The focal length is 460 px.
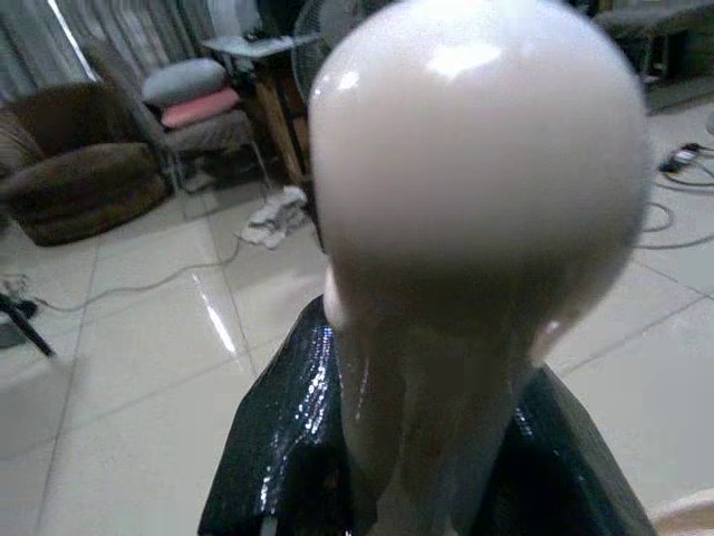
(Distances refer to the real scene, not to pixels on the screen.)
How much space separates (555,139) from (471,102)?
0.035 ft

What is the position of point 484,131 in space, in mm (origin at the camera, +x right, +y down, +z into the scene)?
(14, -15, 50)

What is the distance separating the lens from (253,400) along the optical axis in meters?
0.070

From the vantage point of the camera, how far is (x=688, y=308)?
3.218 feet

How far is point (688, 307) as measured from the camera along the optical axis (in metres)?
0.983

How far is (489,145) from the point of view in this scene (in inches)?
1.99

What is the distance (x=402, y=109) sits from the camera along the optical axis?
2.02 inches

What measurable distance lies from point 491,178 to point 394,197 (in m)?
0.011

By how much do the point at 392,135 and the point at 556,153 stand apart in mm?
19

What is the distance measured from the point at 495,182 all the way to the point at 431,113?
11mm

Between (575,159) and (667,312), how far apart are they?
1.138 metres

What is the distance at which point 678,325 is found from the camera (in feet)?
3.131

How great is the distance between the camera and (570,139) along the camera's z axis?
5.2 centimetres

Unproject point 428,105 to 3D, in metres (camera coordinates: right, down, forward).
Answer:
(0.008, -0.018, 0.051)

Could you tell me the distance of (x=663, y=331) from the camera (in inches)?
37.51

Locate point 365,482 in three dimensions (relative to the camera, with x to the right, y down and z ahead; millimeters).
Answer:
(1, 29, 61)

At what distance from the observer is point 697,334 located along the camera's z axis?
0.929 meters
